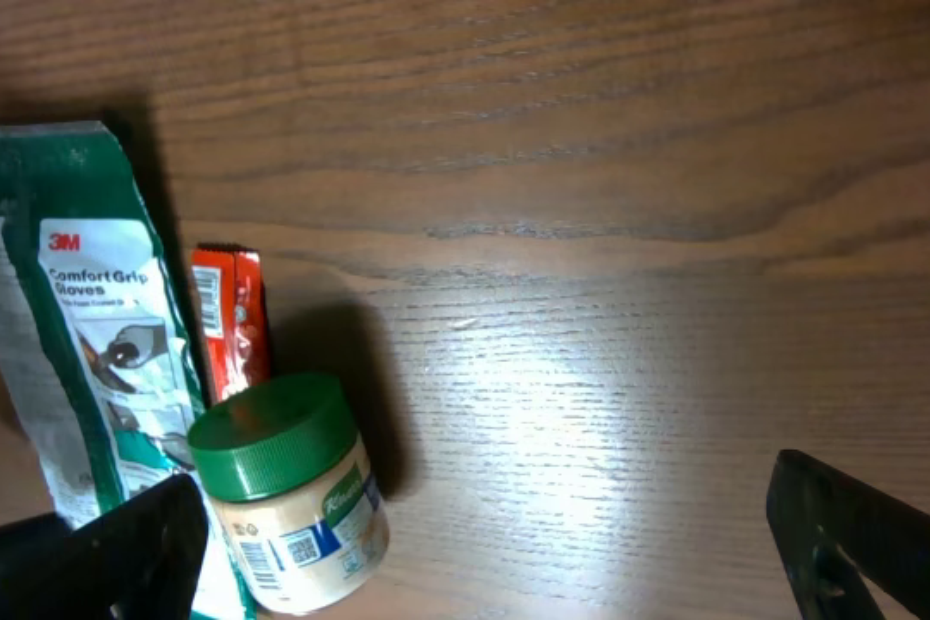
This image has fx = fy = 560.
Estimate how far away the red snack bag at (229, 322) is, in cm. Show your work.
Real size ≈ 3.1 cm
Edges: (201, 327), (264, 316)
Size in pixels = √((264 - 201)² + (327 - 316)²) = 64 px
Depth = focal length × real size / size in pixels = 560 × 3.1 / 64 = 27.1 cm
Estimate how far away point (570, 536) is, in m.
0.261
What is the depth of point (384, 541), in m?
0.251
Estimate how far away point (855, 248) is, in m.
0.186
